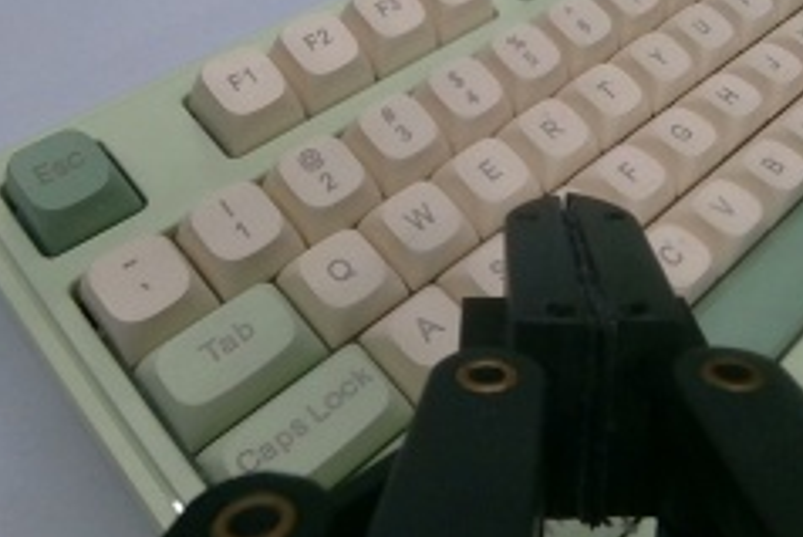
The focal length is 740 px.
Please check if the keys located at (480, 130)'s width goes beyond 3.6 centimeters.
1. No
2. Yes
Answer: 1. No
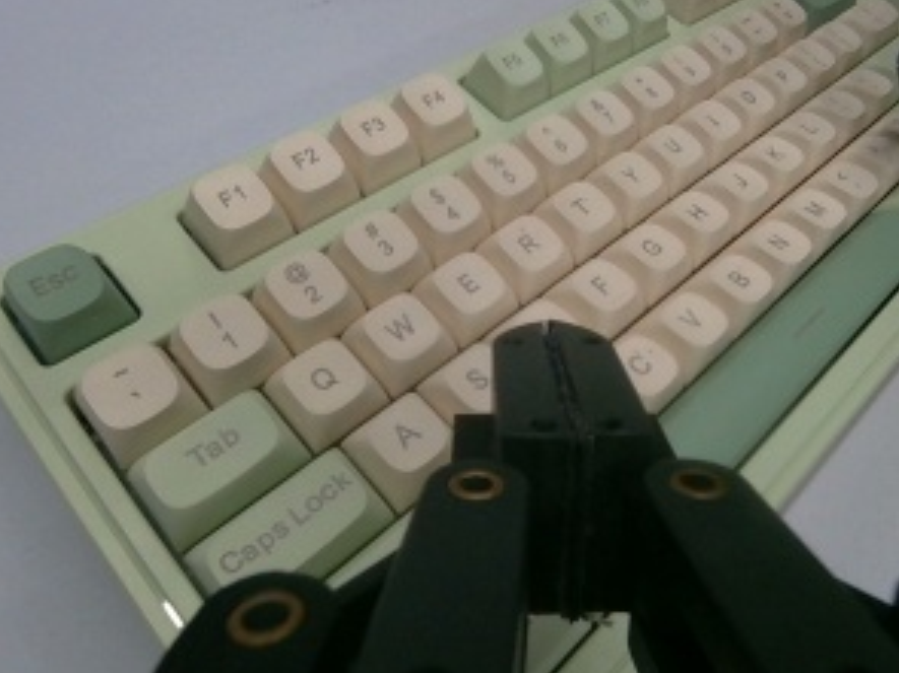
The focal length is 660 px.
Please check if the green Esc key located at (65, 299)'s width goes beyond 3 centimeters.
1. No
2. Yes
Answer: 1. No
